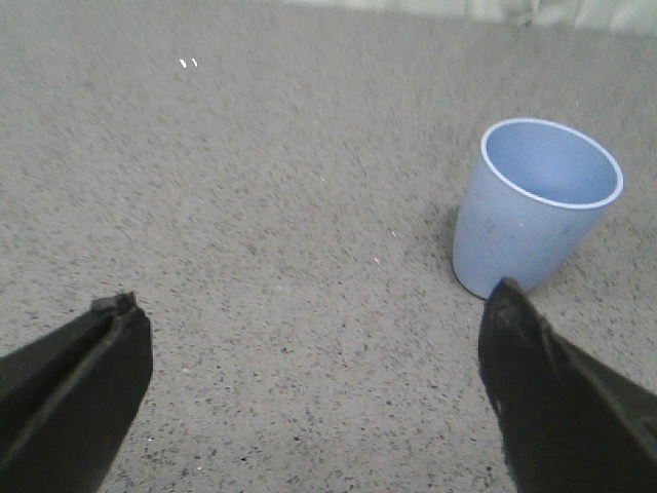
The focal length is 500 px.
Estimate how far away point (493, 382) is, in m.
0.097
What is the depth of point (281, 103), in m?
0.494
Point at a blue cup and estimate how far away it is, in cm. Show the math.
Location: (544, 180)
Opposite edges: (457, 275), (578, 133)
Apparent size = √((578 - 457)² + (275 - 133)²) = 187 px
Actual size ≈ 11.7 cm
Distance from the camera = focal length · actual size / apparent size = 500 · 11.7 / 187 = 31.3 cm
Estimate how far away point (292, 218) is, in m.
0.386
